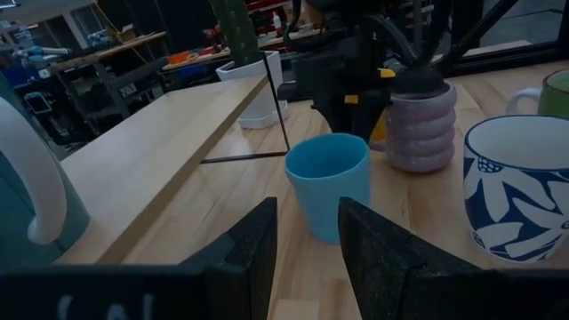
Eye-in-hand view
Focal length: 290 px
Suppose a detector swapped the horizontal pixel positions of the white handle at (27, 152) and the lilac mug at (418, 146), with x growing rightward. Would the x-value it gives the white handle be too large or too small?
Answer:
Too large.
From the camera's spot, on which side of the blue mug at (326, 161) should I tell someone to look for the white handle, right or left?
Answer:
Left.
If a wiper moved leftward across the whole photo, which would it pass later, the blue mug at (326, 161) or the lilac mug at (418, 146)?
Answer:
The blue mug.
